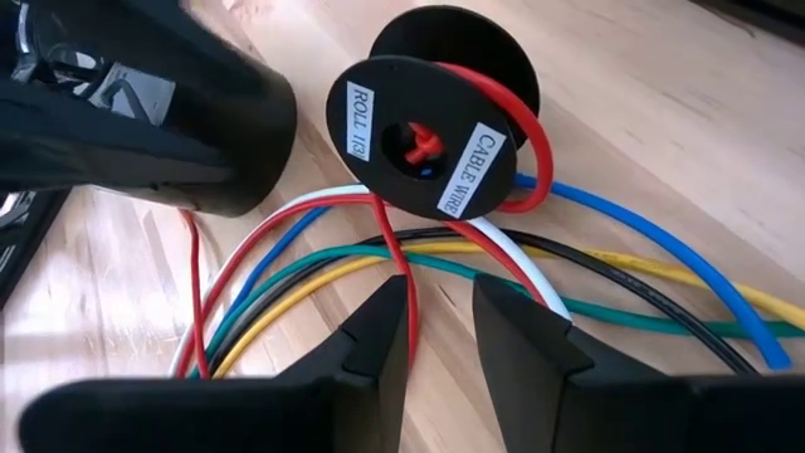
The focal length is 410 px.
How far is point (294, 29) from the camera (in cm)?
27.4
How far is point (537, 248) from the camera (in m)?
0.149
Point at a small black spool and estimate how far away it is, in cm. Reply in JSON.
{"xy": [398, 87], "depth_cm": 12.0}
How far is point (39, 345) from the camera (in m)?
0.420
